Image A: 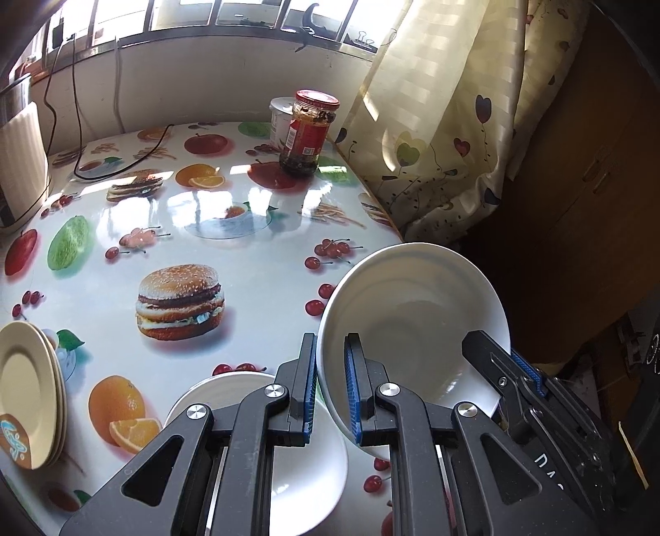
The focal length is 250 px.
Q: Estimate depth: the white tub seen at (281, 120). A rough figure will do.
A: Approx. 36 centimetres
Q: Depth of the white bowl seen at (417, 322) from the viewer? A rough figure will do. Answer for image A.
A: Approx. 15 centimetres
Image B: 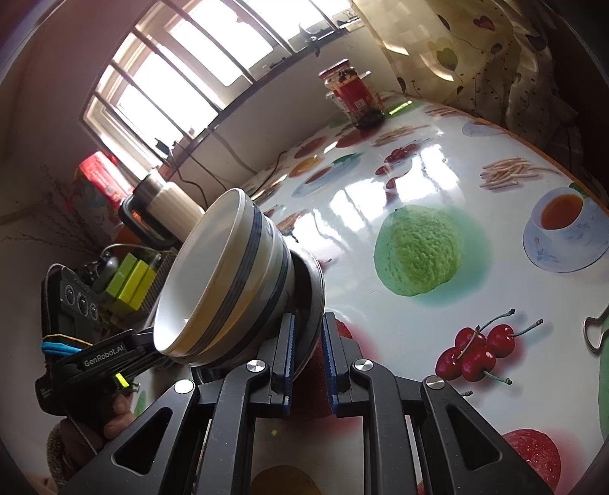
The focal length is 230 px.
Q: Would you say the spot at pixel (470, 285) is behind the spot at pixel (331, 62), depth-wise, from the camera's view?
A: No
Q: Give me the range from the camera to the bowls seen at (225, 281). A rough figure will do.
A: Approx. 9 centimetres
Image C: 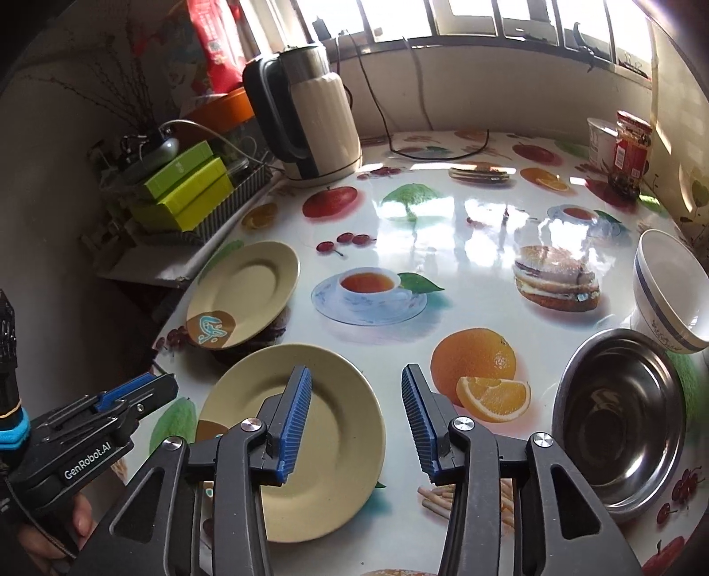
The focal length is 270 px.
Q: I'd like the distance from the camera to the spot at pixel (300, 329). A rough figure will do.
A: Approx. 24 centimetres
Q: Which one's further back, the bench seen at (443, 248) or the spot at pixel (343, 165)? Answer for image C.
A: The spot at pixel (343, 165)
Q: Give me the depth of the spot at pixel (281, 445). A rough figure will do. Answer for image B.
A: Approx. 12 centimetres
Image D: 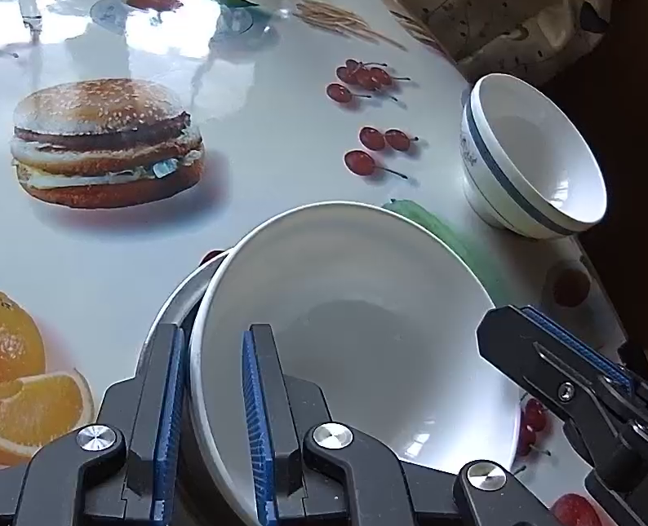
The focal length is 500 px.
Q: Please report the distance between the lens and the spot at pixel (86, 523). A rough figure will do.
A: Approx. 6 centimetres
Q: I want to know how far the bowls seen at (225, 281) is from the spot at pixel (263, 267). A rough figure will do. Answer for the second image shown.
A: Approx. 2 centimetres
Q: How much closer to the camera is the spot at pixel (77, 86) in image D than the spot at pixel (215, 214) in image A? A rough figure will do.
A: 7 centimetres
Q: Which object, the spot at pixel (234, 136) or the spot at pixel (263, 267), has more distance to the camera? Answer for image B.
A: The spot at pixel (234, 136)
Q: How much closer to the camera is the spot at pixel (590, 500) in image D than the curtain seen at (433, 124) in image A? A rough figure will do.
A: 15 centimetres
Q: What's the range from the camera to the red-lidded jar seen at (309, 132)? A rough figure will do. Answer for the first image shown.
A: Approx. 32 centimetres
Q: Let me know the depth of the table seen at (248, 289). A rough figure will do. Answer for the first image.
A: Approx. 25 centimetres
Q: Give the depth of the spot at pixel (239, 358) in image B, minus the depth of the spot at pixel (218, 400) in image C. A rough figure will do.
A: -8 centimetres
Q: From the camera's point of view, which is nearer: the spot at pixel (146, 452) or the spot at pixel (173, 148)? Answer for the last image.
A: The spot at pixel (146, 452)
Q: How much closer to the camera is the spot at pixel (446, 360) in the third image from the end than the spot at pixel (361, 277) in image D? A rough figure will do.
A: 6 centimetres
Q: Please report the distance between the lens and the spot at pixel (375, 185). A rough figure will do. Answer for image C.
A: Approx. 37 centimetres
